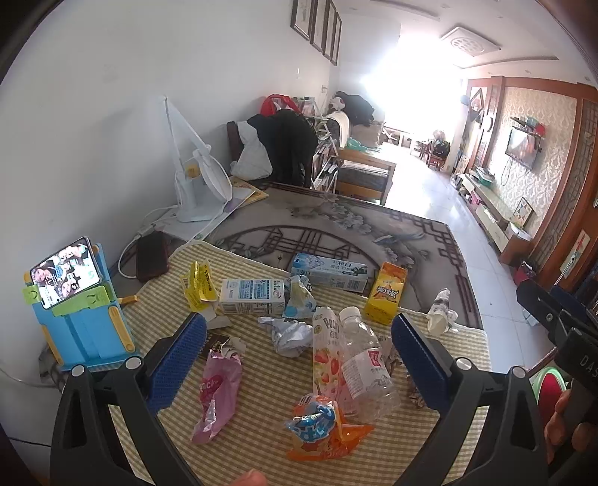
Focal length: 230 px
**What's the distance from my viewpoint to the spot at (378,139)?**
3014 millimeters

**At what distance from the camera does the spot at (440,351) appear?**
73 millimeters

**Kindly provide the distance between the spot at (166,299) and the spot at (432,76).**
5369 millimeters

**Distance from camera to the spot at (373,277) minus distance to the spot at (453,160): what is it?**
-3309 millimeters

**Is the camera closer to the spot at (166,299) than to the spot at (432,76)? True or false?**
True

